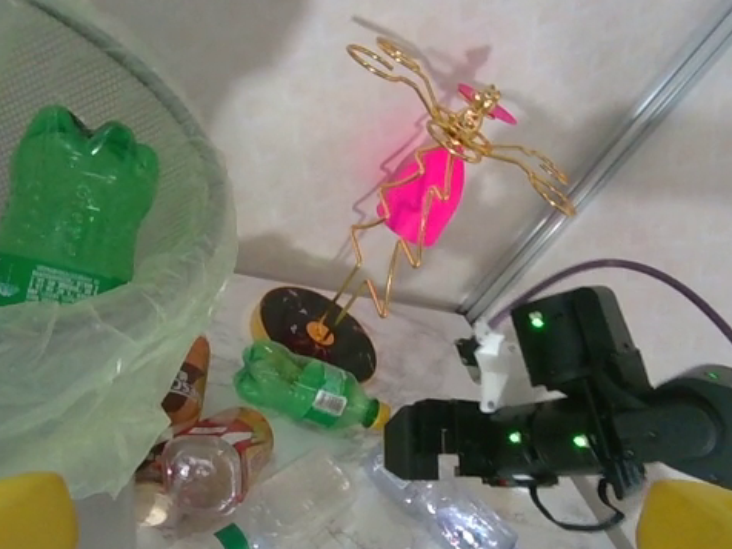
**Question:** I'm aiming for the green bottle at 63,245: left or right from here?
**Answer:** Left.

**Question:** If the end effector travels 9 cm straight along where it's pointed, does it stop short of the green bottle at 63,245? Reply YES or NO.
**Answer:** YES.

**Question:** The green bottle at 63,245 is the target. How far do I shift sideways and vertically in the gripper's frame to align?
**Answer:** Left 12.5 cm and down 2.4 cm.

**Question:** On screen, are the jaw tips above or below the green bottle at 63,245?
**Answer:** Below.

